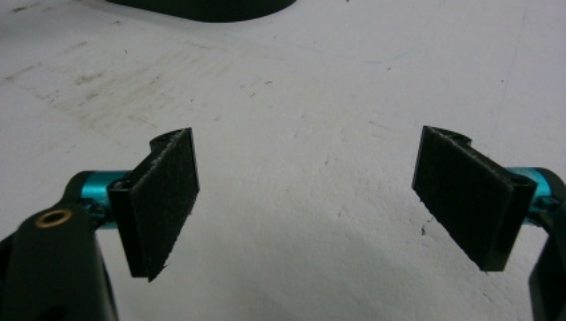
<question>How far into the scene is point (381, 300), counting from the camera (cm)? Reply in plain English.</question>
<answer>The distance between the lens and point (381, 300) is 11.3 centimetres.</answer>
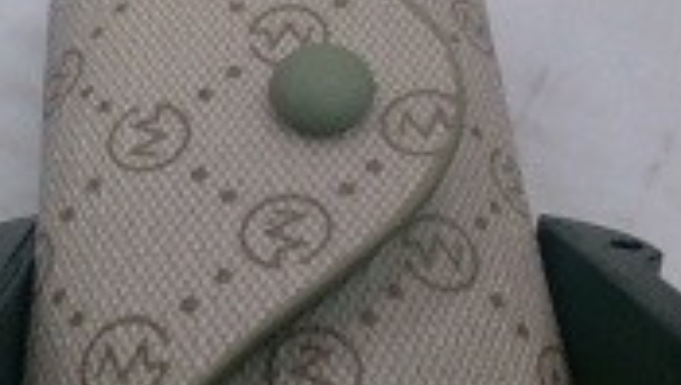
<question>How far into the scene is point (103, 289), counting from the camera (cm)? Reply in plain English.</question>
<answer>The distance between the lens and point (103, 289) is 7.1 centimetres.</answer>
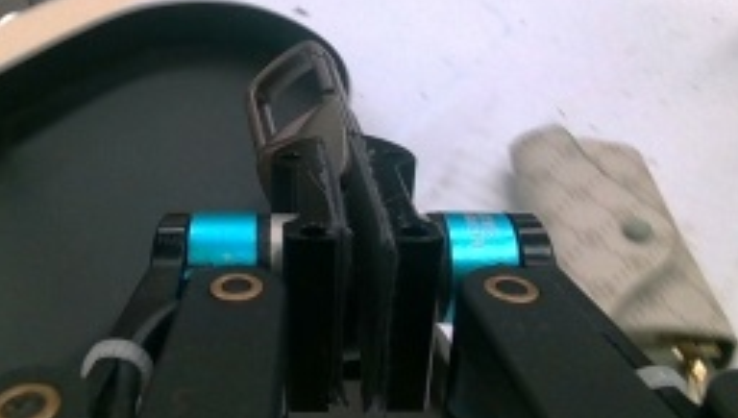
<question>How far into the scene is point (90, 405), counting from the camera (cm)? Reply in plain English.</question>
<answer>The distance between the lens and point (90, 405) is 5.7 centimetres.</answer>
